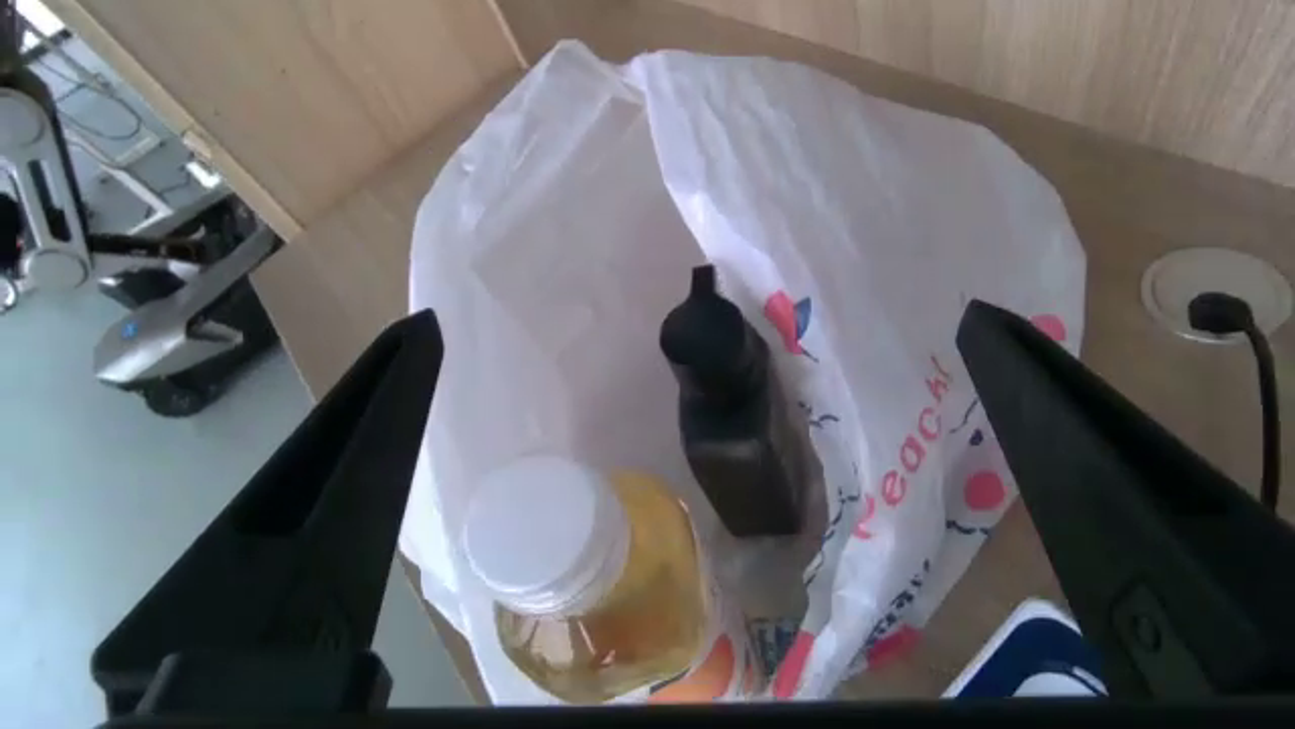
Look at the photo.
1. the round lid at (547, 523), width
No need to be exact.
4 centimeters
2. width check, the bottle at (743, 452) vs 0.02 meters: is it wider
Yes
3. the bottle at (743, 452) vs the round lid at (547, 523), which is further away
The bottle
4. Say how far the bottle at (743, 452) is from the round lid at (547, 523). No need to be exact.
10 centimeters
